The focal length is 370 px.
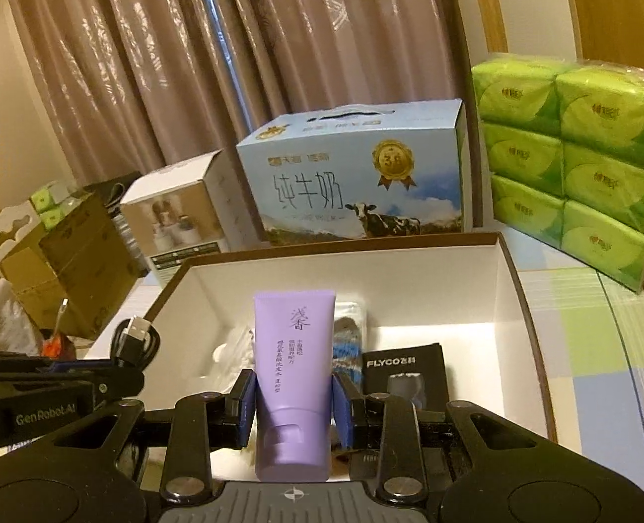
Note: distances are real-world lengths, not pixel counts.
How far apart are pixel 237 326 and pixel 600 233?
1.578ft

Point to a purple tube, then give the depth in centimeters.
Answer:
(293,373), 13.0 centimeters

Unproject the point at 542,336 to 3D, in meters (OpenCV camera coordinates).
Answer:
(0.241, 0.075, 0.345)

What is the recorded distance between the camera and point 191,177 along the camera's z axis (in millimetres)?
449

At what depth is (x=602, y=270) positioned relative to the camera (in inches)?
15.09

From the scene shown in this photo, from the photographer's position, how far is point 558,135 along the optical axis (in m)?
0.358

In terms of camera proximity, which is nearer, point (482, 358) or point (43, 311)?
point (482, 358)

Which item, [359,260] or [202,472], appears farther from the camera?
[359,260]

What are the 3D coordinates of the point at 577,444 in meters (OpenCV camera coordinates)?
(0.227, 0.152, 0.237)

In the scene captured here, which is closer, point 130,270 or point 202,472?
point 202,472

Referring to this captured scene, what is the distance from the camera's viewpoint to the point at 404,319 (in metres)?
0.397

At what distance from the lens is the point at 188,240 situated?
48.3cm

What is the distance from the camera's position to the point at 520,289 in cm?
25.6

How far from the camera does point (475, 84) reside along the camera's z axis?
42.8cm

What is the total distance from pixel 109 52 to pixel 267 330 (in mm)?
1579

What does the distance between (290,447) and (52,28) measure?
194.8 cm

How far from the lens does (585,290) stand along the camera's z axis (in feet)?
1.232

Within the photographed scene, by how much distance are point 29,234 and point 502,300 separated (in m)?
1.476
